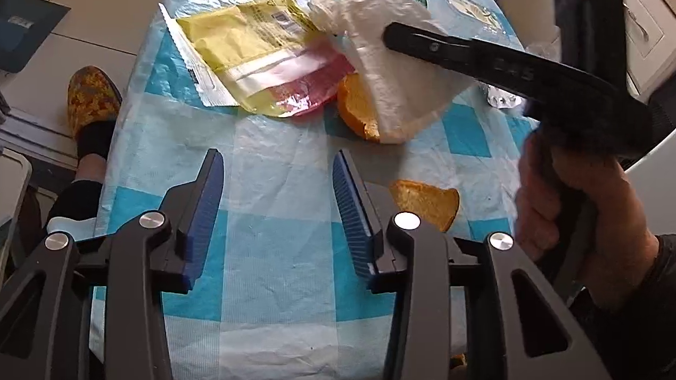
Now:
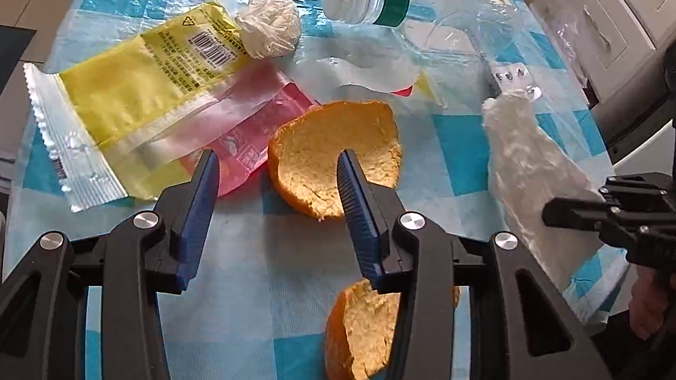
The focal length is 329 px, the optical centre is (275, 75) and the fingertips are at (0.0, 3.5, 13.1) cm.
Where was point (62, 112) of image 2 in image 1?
[185, 44]
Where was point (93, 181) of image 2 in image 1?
[214, 90]
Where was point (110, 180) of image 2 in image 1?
[225, 93]
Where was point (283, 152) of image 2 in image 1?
[351, 87]
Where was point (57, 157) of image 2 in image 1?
[191, 68]
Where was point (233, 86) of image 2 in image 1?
[305, 50]
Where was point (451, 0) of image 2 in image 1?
[456, 17]
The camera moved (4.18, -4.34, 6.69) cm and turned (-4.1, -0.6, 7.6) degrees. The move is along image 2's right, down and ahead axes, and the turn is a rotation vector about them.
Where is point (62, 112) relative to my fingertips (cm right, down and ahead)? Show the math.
In image 1: (185, 44)
Lens distortion: too large to triangulate
Estimated depth ≈ 12.7 cm
Right of the camera ≈ -9.7 cm
Down from the camera ≈ 1.7 cm
From the fingertips = (right, down, depth) - fingertips = (-9.7, 1.7, 12.7) - (0.0, 3.5, 13.1) = (-9.7, -1.8, -0.4) cm
Would closing now pinch that exact spot? no
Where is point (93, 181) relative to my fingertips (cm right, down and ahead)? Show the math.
In image 1: (214, 90)
Lens distortion: too large to triangulate
Estimated depth ≈ 11.2 cm
Right of the camera ≈ -7.3 cm
Down from the camera ≈ 4.2 cm
From the fingertips = (right, down, depth) - fingertips = (-7.3, 4.2, 11.2) - (0.0, 3.5, 13.1) = (-7.3, 0.7, -1.9) cm
Would closing now pinch that exact spot? no
